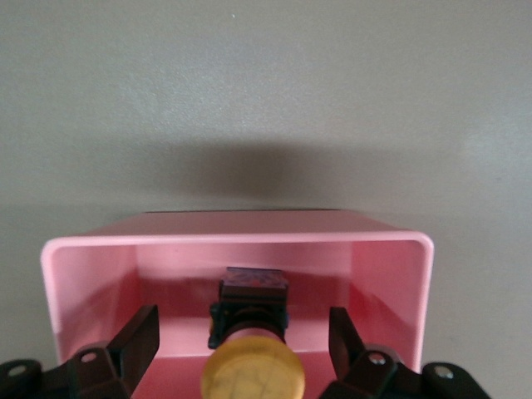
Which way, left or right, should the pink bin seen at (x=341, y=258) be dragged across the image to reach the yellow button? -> left
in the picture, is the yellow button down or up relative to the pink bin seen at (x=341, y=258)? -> down
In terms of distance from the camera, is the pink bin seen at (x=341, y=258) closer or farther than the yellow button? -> farther
